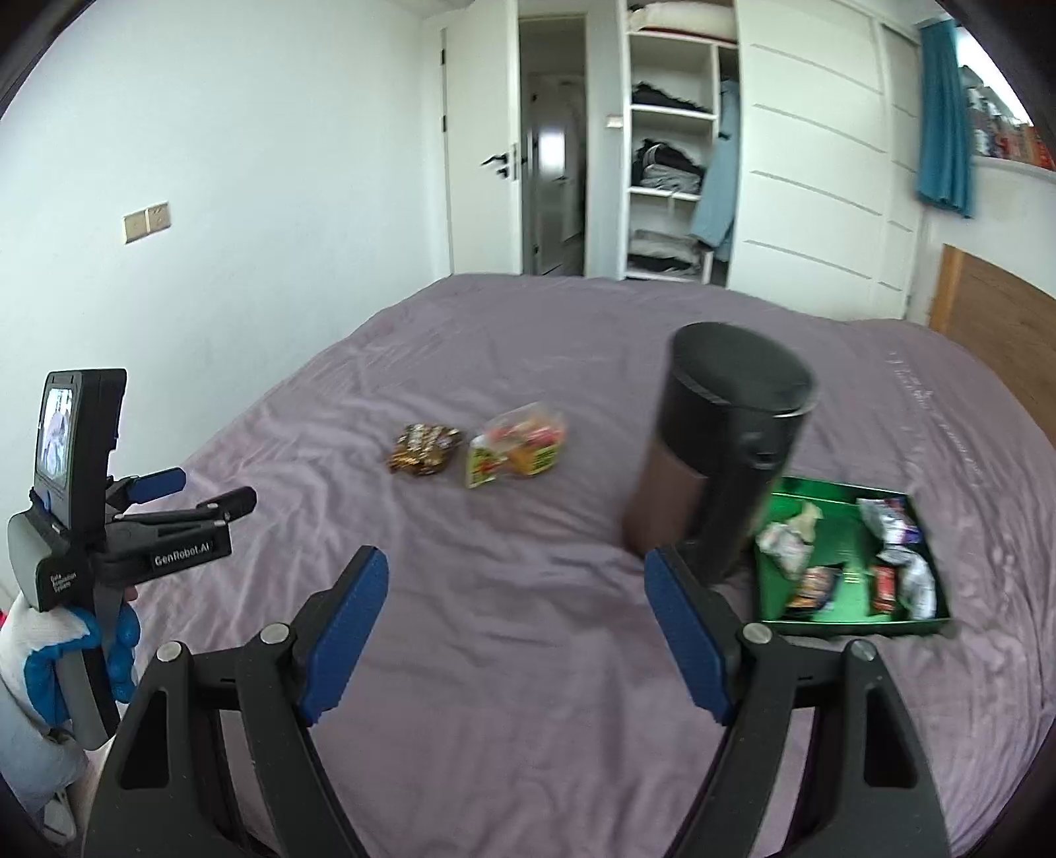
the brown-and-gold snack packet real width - 7.8 cm
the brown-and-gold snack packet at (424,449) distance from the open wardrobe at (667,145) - 166.5 cm
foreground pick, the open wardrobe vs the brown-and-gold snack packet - The brown-and-gold snack packet
